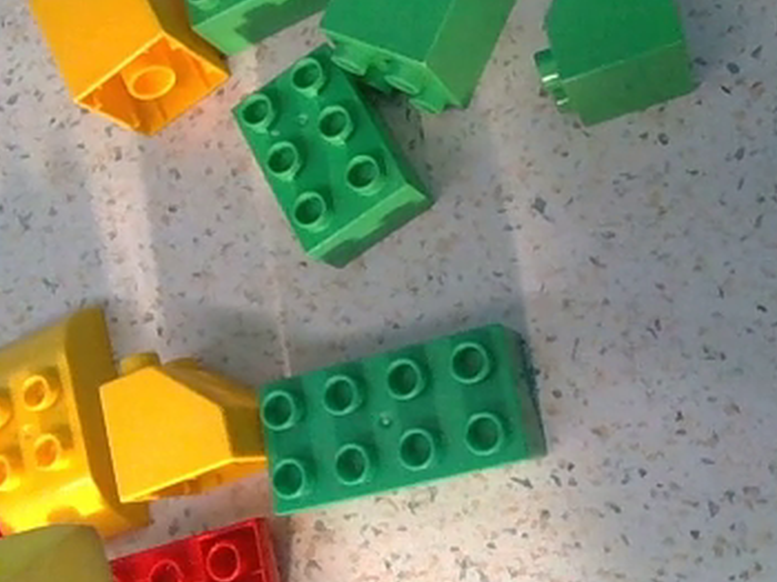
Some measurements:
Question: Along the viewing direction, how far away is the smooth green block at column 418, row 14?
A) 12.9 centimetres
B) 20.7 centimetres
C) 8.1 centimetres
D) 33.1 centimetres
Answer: B) 20.7 centimetres

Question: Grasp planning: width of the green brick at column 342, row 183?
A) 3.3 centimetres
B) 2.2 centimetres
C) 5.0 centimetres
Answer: A) 3.3 centimetres

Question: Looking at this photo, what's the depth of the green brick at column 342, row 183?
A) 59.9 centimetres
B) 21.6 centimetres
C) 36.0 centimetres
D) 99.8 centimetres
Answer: B) 21.6 centimetres

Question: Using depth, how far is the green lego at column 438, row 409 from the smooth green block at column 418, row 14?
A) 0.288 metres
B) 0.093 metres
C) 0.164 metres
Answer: B) 0.093 metres

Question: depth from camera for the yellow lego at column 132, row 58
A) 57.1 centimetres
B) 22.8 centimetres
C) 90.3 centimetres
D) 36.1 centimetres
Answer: B) 22.8 centimetres

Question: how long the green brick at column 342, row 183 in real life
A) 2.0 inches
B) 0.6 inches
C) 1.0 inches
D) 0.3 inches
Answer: A) 2.0 inches

